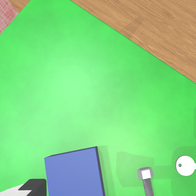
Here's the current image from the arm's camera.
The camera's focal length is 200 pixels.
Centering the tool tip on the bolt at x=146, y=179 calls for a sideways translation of 1.0 inches to the right.
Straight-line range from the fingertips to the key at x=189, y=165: 5.8 inches.
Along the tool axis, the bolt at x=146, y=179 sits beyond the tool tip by 4.3 inches.
